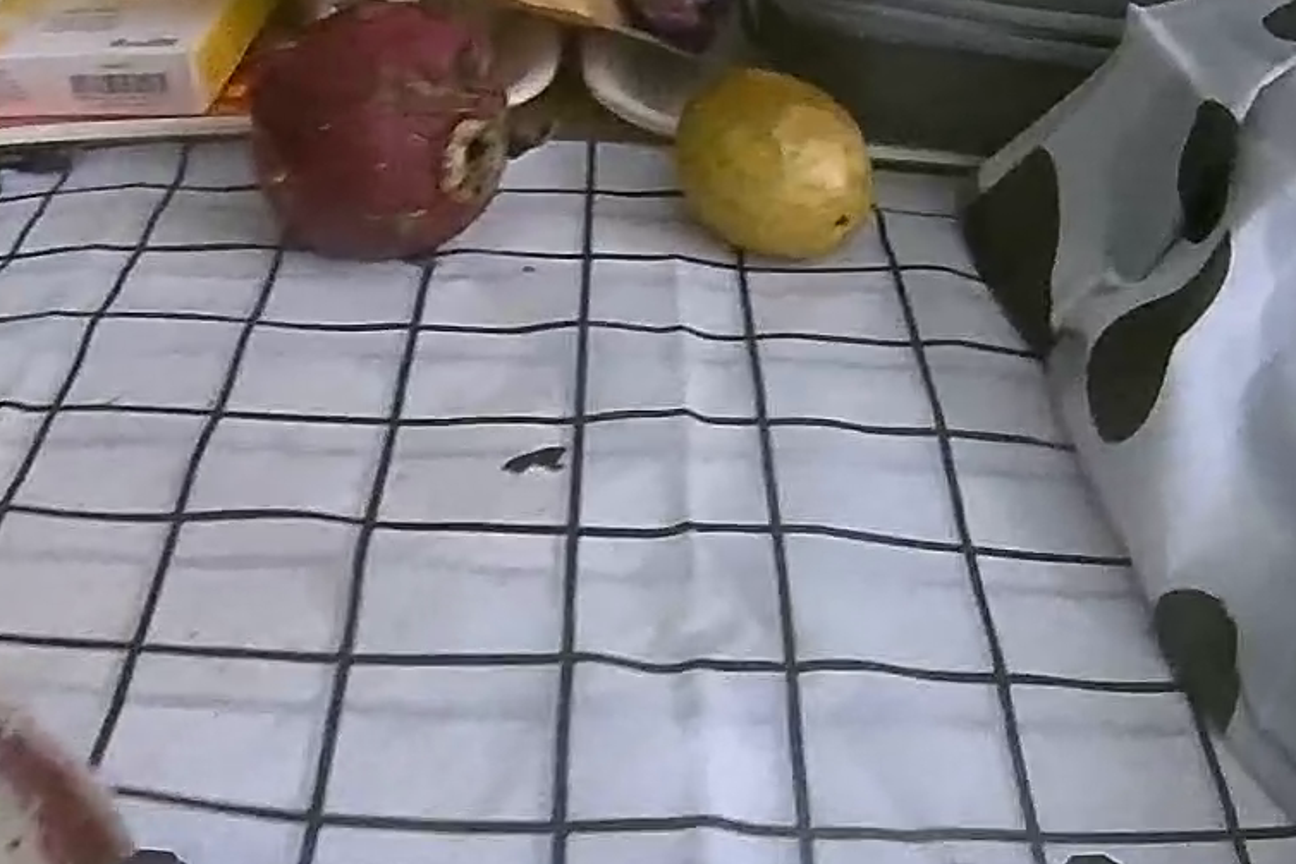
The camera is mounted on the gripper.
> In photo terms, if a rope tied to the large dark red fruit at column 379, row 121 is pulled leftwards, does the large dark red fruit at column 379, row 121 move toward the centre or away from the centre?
away from the centre
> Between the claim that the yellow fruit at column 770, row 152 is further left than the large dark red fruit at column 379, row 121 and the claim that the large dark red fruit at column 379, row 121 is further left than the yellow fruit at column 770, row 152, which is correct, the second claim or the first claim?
the second claim
